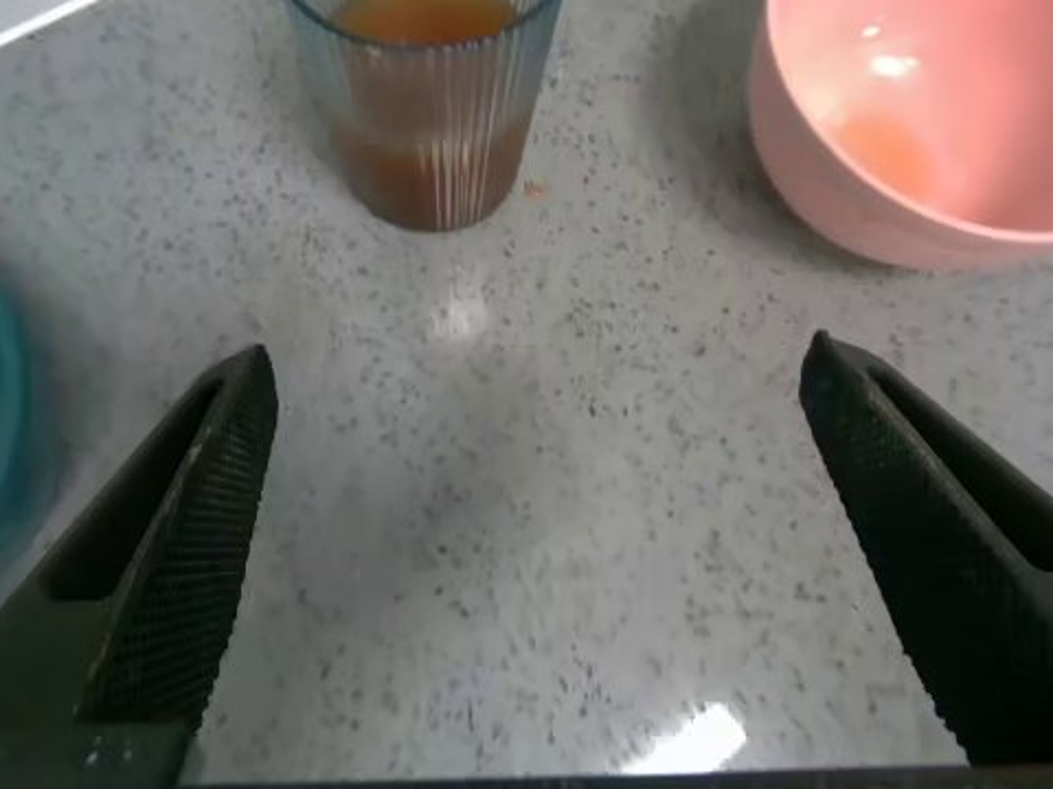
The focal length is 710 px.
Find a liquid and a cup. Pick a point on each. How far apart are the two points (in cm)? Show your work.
Liquid: pixel (874, 134), depth ≈ 29.2 cm
Cup: pixel (424, 101), depth ≈ 20.0 cm
Gap in the image plane ≈ 18.0 cm
Depth gap = 29.2 − 20.0 = 9.2 cm
Total distance = √(gap in the image plane² + depth gap²) = √(18.0² + 9.2²) = 20.2 cm
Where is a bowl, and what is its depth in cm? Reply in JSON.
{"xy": [975, 123], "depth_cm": 28.1}
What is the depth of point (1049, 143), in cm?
26.2
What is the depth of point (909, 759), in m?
0.234
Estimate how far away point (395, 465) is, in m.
0.256
